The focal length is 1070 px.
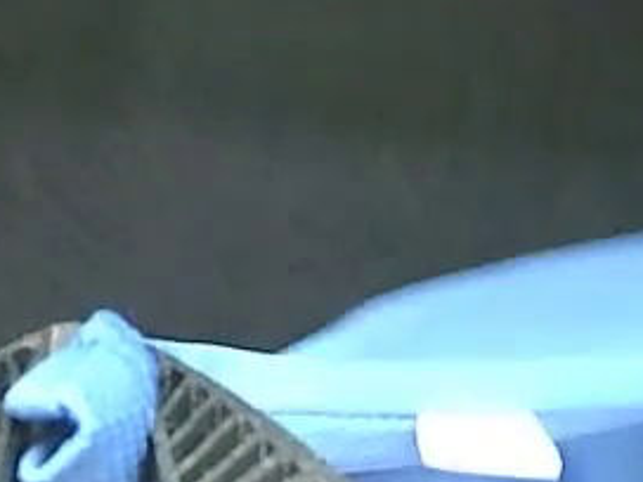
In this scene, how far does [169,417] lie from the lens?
0.12 metres

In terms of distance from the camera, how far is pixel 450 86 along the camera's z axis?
227 mm

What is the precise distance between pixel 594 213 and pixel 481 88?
0.03 meters

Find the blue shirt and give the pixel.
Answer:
(641, 454)

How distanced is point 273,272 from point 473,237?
0.04 meters

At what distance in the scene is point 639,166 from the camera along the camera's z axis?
22.7 centimetres

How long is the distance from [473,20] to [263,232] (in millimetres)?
63

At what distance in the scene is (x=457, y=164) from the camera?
0.740 ft

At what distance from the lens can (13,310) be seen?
0.718 feet

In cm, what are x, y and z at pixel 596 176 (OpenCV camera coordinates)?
(5.5, -1.3, 22.7)

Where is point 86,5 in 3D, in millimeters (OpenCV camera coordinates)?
(-50, -51, 226)

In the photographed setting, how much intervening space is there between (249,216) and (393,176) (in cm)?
3.1

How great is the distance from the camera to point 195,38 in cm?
22.6

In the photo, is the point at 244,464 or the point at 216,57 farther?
the point at 216,57

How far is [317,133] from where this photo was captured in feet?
0.74

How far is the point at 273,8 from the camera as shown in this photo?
22.7cm

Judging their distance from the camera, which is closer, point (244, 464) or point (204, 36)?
point (244, 464)
